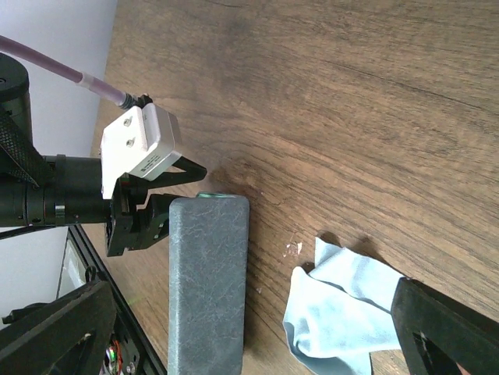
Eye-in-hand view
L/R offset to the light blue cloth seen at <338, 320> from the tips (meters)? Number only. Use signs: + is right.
+0.062
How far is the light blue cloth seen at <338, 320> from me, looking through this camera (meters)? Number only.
0.214
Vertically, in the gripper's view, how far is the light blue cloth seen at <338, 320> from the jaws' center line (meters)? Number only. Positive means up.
-0.105
